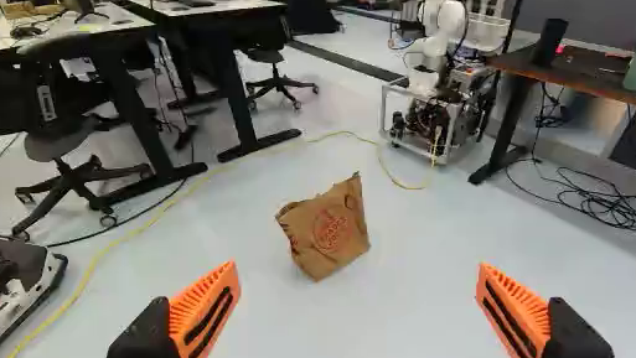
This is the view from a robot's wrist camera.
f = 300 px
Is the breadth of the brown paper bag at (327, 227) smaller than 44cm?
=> yes
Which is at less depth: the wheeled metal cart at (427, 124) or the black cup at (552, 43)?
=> black cup
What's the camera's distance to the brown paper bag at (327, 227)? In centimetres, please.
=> 115.6
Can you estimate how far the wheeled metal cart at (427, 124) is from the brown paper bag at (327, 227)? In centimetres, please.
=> 100.1
